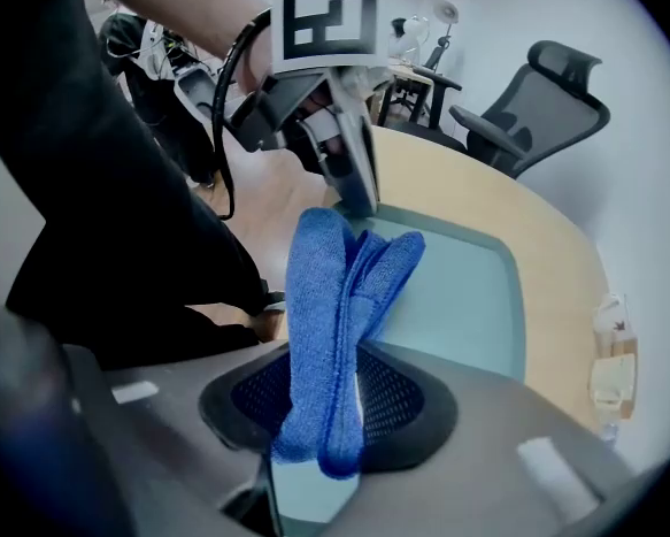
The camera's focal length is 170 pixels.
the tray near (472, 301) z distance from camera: 6.1 inches
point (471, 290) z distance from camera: 6.3 inches
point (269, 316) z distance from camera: 33.5 inches
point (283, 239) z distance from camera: 40.7 inches
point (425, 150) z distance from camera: 9.8 inches
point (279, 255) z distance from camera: 39.5 inches
